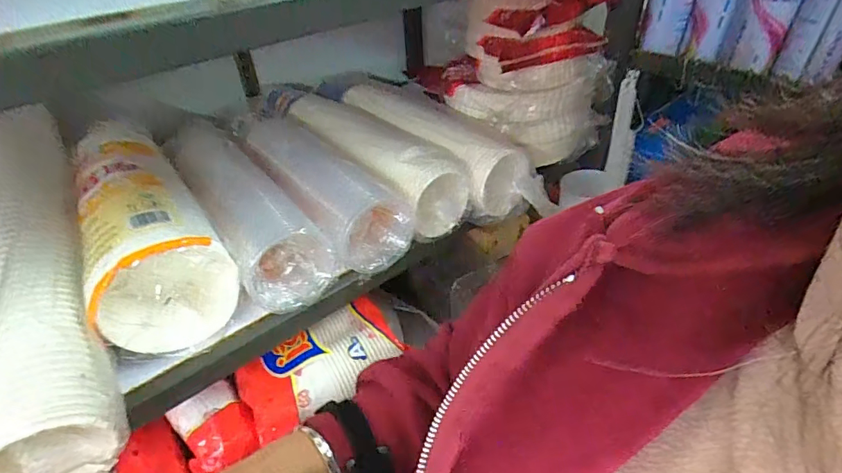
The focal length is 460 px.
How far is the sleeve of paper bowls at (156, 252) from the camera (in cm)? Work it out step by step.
Edge pixels: (135, 126), (154, 355)
Real size ~ 26.8 cm
Size in pixels = sqrt((154 - 135)**2 + (355 - 126)**2) = 230 px
Distance from the camera = focal length * real size / size in pixels = 460 * 26.8 / 230 = 53.6 cm
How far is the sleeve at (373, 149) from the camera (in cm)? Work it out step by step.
Edge pixels: (281, 86), (450, 232)
Real size ~ 31.4 cm
Size in pixels = sqrt((450 - 281)**2 + (232 - 86)**2) = 223 px
Distance from the camera = focal length * real size / size in pixels = 460 * 31.4 / 223 = 64.8 cm
